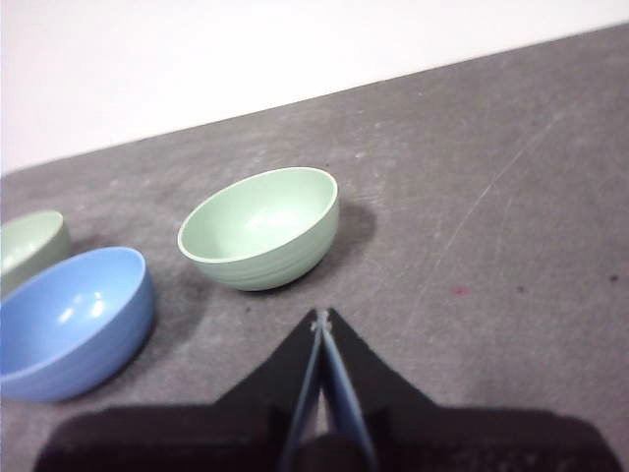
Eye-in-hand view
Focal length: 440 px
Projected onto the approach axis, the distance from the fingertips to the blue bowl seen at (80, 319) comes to 21.2 cm.
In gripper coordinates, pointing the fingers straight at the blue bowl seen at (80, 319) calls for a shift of 20.5 cm left and 13.1 cm down.
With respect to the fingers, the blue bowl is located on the left.
